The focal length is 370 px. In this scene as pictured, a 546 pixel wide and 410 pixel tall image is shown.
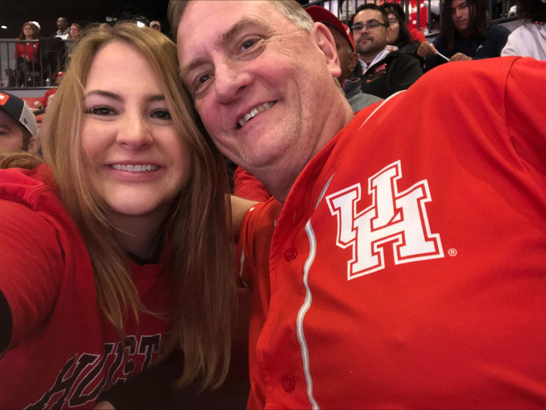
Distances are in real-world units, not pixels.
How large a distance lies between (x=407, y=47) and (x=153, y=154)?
2.85m

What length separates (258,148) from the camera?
0.95 m

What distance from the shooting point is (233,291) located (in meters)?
1.35

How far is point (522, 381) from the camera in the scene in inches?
20.8

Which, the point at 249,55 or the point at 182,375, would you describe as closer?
the point at 249,55

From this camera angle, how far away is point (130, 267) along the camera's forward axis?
113 cm

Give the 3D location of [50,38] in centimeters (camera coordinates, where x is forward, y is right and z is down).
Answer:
(755, -449, -336)

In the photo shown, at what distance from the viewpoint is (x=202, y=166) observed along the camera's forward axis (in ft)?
3.93

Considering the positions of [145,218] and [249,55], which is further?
[145,218]

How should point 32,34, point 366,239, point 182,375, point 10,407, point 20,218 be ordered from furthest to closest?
point 32,34 > point 182,375 > point 10,407 > point 20,218 > point 366,239

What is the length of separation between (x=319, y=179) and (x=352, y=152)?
10 cm

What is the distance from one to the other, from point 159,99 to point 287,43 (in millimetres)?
401

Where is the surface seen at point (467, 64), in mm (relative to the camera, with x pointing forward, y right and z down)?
(714, 371, -268)

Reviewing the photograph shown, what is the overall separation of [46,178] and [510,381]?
3.68 ft

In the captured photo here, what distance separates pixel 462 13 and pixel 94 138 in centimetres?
334

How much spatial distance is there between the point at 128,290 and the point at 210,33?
74 centimetres

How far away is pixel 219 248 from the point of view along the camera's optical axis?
51.0 inches

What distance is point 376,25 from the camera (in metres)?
3.14

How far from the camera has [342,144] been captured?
0.84m

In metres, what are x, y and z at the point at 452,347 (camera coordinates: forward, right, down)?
(0.55, 0.26, 0.21)

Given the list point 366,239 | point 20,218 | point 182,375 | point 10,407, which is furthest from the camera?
point 182,375

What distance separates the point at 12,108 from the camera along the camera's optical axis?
7.24ft

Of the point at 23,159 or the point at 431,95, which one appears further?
the point at 23,159
